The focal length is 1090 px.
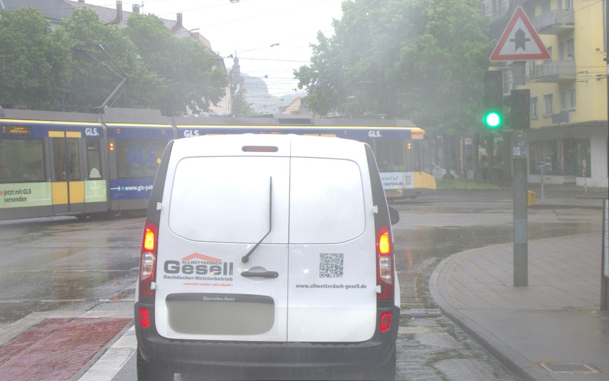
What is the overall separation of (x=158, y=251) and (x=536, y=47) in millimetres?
9085

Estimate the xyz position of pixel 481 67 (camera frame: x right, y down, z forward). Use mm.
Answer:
(10367, -6857, 63012)

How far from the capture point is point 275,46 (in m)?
6.83

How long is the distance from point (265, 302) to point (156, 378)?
0.83 m

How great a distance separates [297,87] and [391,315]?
154 cm

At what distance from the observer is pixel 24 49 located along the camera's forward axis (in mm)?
76834

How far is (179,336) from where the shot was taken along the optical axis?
270 inches

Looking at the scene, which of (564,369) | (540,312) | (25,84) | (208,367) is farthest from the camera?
(25,84)

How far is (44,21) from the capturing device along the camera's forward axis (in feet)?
259

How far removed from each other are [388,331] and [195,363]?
1.22m

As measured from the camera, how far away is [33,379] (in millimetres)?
8027

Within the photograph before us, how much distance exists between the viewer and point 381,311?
22.5 ft

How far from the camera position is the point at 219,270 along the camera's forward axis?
684 cm

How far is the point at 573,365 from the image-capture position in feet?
28.0

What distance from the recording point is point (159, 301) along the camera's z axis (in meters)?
6.92

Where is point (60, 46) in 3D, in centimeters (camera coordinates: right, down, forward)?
(-1778, -1017, 7969)

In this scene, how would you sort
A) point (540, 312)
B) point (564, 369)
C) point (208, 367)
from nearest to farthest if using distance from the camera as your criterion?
point (208, 367) < point (564, 369) < point (540, 312)

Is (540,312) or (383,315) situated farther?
(540,312)

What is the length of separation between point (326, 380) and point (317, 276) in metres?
0.65

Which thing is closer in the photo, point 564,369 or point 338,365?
point 338,365

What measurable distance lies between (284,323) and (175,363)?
2.36 feet

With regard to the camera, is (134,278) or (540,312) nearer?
(134,278)

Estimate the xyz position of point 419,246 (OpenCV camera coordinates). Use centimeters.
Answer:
(74, 37, 681)
